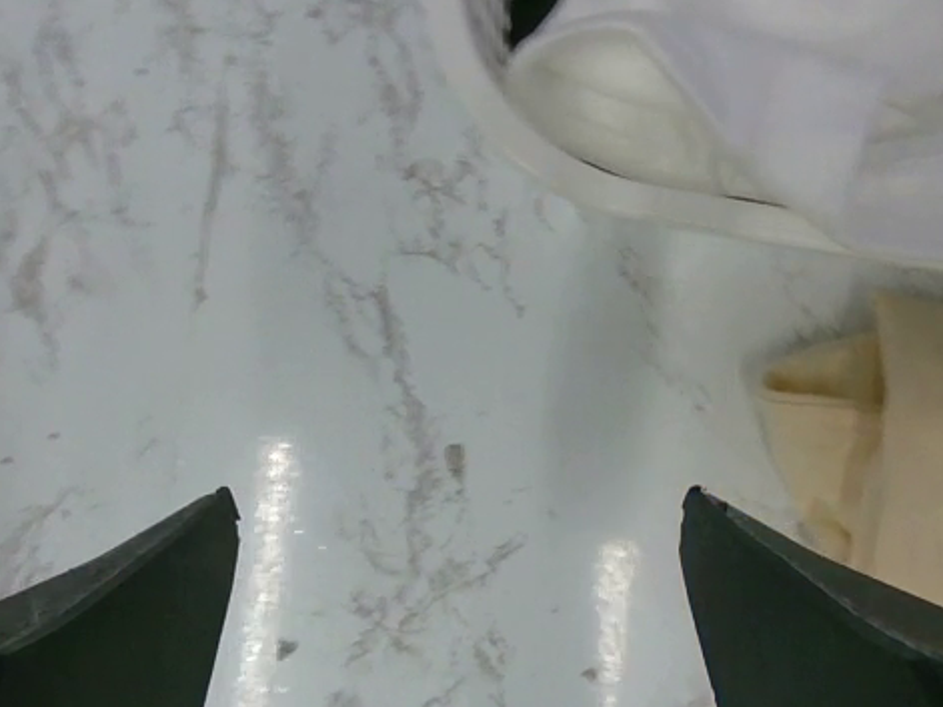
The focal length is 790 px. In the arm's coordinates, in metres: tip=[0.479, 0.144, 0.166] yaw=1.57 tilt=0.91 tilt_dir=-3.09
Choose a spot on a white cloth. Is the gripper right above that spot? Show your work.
White cloth: pixel (819, 69)
Spot straight below the gripper: (487, 475)
Gap right in the picture ≈ 0.090 m
Gap up in the picture ≈ 0.107 m
Picture right, in the arm's axes = (cos(yaw), sin(yaw)) = (cos(1.57), sin(1.57)) = (0.001, 1.000)
Picture up, in the arm's axes = (-sin(yaw), cos(yaw)) = (-1.000, 0.001)
Move = gap right * picture right + gap up * picture up = 0.090 * (0.001, 1.000) + 0.107 * (-1.000, 0.001) = (-0.107, 0.090) m
New position = tip + move = (0.479, 0.144) + (-0.107, 0.090) = (0.372, 0.234) m
Distance to move = sqrt((-0.107)^2 + 0.090^2) = 0.140 m
Lined up (within 0.02 m)? 0.140 >= 0.02, so no
